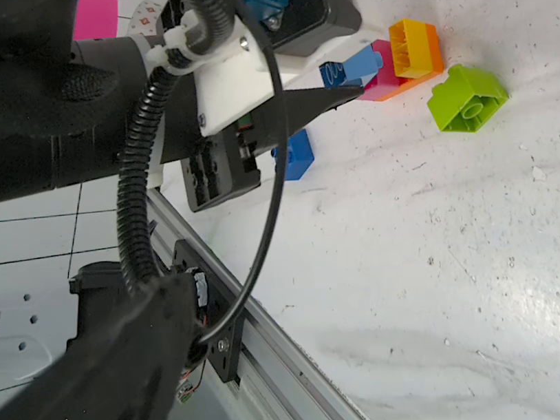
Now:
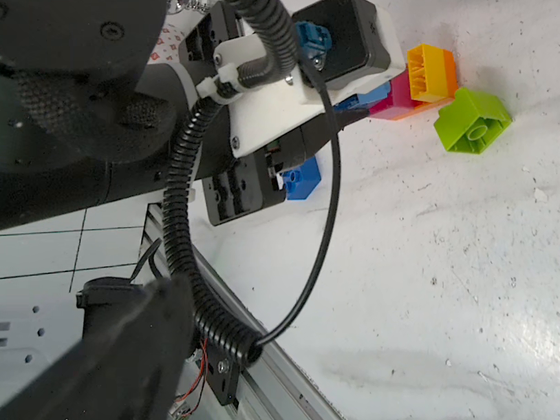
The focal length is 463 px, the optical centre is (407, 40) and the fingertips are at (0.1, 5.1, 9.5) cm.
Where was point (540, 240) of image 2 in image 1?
[539, 220]
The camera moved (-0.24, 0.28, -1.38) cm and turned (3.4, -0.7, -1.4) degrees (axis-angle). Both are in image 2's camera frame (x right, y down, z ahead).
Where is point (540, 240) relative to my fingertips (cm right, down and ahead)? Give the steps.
Match in image 1: (539, 220)
Lens distortion: small, but non-square pixels can throw off triangulation
Estimated depth ≈ 25.0 cm
Right of the camera ≈ 7.2 cm
Down from the camera ≈ 10.1 cm
Offset = (right, down, depth) - fingertips = (7.2, 10.1, 25.0) - (0.1, 5.1, 9.5) = (7.1, 5.0, 15.5) cm
If I closed now, would that point be between the fingertips? no
